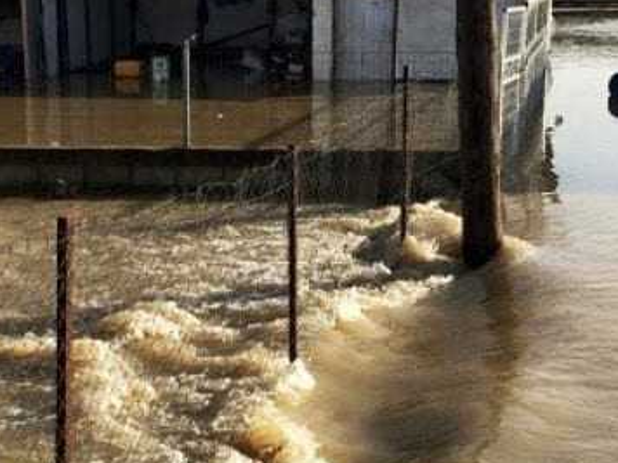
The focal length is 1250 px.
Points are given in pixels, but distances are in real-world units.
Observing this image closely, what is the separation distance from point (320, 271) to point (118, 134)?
5.59m

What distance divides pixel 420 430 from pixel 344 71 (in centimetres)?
1410

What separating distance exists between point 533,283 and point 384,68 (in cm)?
1127

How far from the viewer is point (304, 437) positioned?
20.3 ft

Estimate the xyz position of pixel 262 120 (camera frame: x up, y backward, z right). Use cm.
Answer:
(139, -1553, -57)

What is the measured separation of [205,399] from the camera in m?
6.83

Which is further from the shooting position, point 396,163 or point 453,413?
point 396,163

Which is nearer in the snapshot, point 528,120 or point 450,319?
point 450,319

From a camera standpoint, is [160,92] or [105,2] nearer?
[160,92]

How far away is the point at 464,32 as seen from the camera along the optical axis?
9296 millimetres

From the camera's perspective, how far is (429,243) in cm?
1053

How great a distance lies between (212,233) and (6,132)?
470cm

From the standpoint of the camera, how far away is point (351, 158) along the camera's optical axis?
12.6 metres

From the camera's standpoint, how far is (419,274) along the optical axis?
31.9ft

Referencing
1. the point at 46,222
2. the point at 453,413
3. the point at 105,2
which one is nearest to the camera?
the point at 453,413

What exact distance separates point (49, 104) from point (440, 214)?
793cm

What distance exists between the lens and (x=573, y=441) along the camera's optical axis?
617 cm

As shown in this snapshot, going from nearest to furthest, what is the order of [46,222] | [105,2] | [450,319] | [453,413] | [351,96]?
[453,413] < [450,319] < [46,222] < [351,96] < [105,2]

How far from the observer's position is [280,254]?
1023 cm

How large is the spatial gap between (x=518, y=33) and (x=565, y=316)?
8.62m

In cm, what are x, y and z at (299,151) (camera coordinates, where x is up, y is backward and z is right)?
(81, -1264, -10)

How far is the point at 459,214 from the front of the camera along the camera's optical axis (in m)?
11.7

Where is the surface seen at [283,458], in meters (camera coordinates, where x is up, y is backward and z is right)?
(-1.06, -5.84, -0.12)
